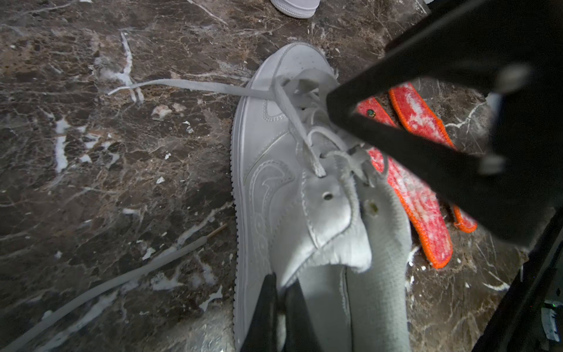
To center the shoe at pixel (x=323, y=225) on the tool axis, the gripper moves 1.9 cm right and 3.5 cm up.
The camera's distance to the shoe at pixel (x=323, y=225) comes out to 7.8 cm.
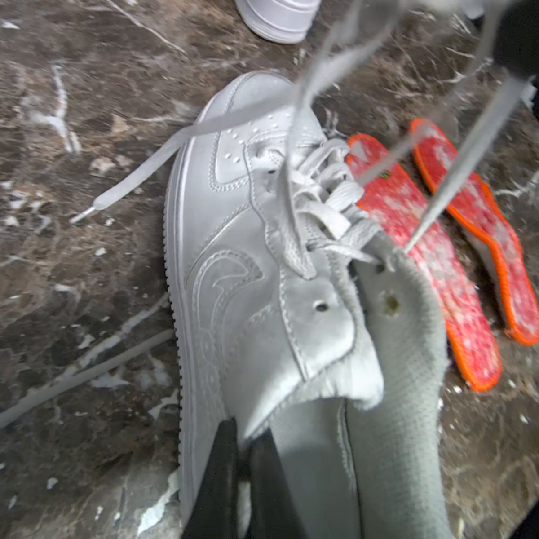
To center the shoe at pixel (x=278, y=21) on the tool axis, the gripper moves 4.0 cm right and 14.8 cm up.
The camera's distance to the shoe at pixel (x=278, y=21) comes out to 28.5 cm.
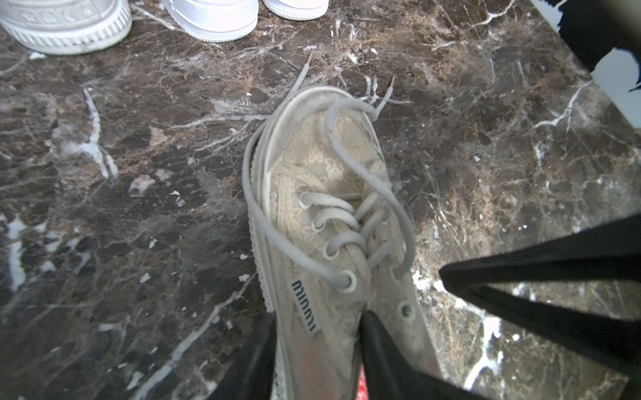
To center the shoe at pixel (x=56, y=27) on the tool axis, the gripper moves 17.3 cm left and 11.4 cm up.
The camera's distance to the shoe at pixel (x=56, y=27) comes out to 15.0 cm.
